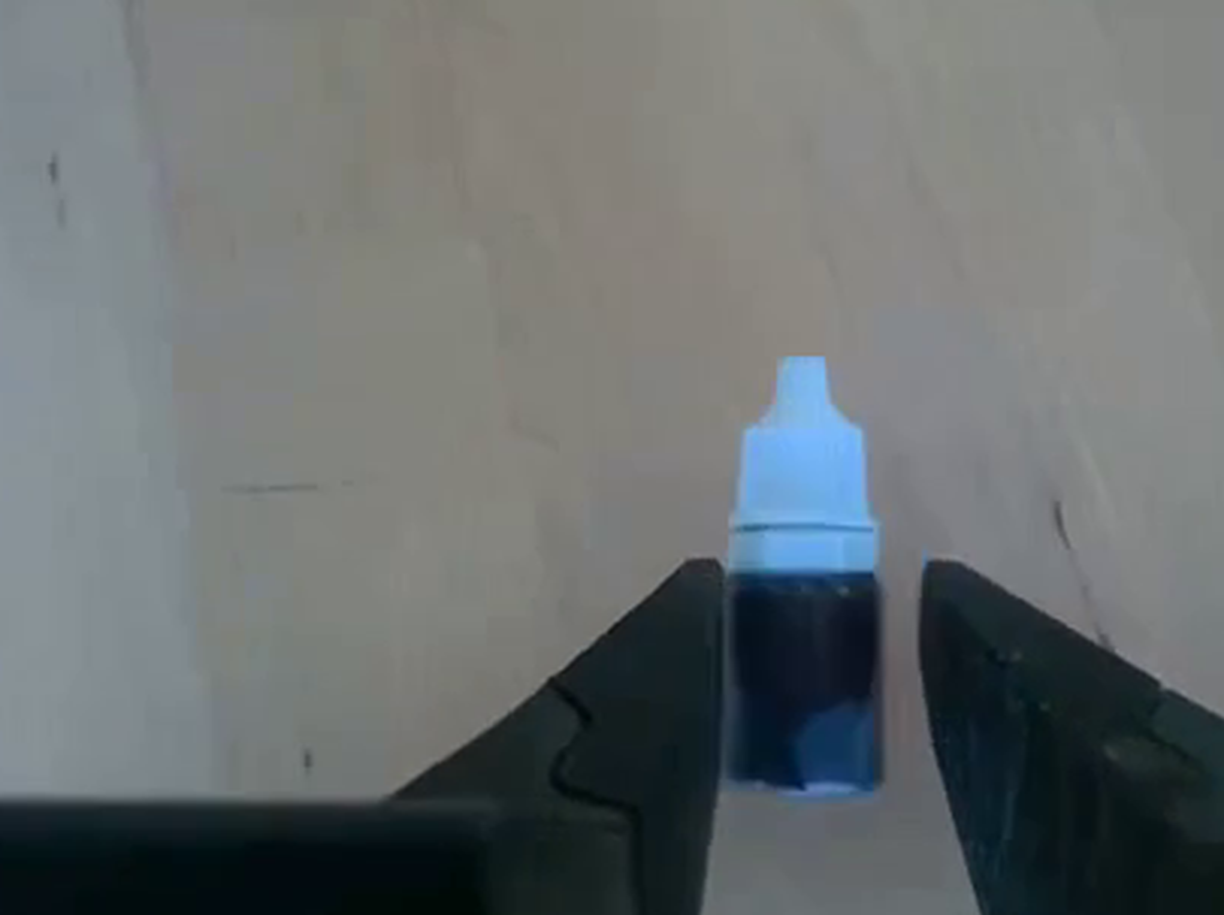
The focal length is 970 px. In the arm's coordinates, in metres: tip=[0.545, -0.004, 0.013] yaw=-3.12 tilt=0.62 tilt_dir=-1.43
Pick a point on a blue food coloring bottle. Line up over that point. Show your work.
Blue food coloring bottle: at (802, 632)
Going straight down, the gripper lands at: (819, 626)
Error right in the picture ≈ -0.002 m
Error up in the picture ≈ -0.001 m
Picture right, in the arm's axes = (cos(yaw), sin(yaw)) = (cos(-3.12), sin(-3.12)) = (-1.000, -0.022)
Picture up, in the arm's axes = (-sin(yaw), cos(yaw)) = (0.022, -1.000)
Move = error right × picture right + error up × picture up = -0.002 × (-1.000, -0.022) + (-0.001) × (0.022, -1.000) = (0.002, 0.001) m
Goal = tip + move = (0.545, -0.004) + (0.002, 0.001) = (0.547, -0.003) m
Distance to move = √(0.002² + 0.001²) = 0.002 m
Lined up before moving (within 0.02 m)? 0.002 < 0.02, so yes
